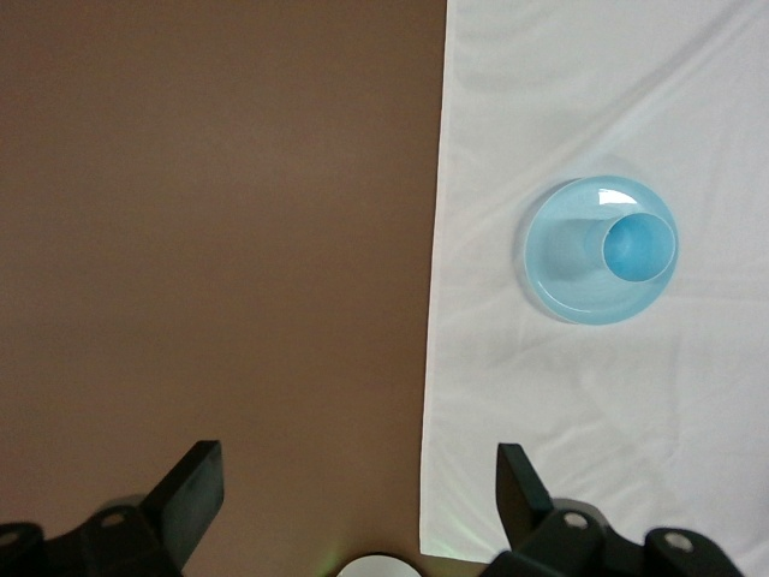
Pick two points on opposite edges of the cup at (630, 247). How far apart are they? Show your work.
Real size ~ 7.6 cm
Endpoints: (609, 269), (660, 218)
Apparent size = sqrt((660 - 609)**2 + (269 - 218)**2) = 72 px
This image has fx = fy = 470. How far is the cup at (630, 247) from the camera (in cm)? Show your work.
Depth = focal length * real size / apparent size = 470 * 7.6 / 72 = 49.6 cm
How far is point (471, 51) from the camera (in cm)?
55.2
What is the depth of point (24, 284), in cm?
64.5
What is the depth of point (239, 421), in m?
0.66
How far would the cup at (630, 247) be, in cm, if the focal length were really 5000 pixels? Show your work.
Depth = focal length * real size / apparent size = 5000 * 7.6 / 72 = 527.8 cm
